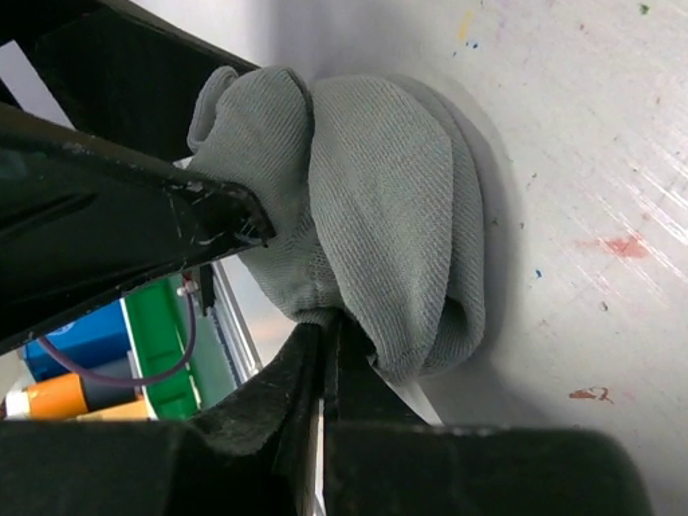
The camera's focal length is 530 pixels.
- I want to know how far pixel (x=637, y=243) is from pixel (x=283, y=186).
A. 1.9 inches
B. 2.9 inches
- B. 2.9 inches
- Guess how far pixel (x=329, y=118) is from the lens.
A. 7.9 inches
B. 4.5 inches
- B. 4.5 inches
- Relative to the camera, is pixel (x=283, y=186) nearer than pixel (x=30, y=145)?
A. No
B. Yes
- A. No
